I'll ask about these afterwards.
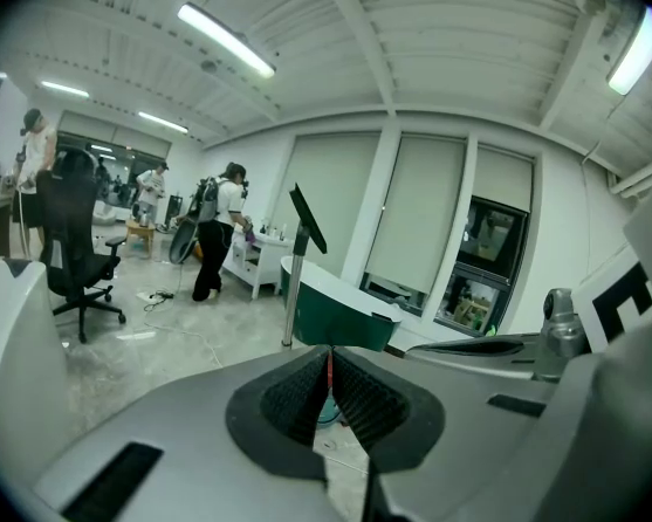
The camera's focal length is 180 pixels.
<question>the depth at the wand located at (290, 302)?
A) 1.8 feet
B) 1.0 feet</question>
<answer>A)</answer>
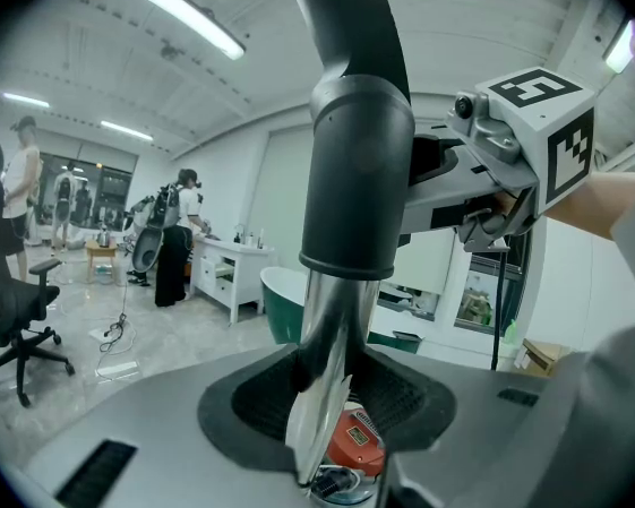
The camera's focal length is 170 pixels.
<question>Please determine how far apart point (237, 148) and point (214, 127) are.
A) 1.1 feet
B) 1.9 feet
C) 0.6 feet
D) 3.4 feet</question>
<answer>D)</answer>
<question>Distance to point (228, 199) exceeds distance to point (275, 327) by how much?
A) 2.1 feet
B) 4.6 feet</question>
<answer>B)</answer>
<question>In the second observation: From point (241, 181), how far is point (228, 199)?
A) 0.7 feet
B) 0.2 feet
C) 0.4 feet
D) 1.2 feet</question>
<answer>D)</answer>
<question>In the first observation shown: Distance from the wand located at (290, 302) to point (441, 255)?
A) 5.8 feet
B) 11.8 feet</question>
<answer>A)</answer>
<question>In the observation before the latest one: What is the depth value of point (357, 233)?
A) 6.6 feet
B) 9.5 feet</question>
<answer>A)</answer>
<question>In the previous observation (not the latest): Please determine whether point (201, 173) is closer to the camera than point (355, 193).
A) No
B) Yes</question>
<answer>A)</answer>
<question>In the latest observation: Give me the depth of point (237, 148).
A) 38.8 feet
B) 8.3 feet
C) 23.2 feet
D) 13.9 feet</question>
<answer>B)</answer>
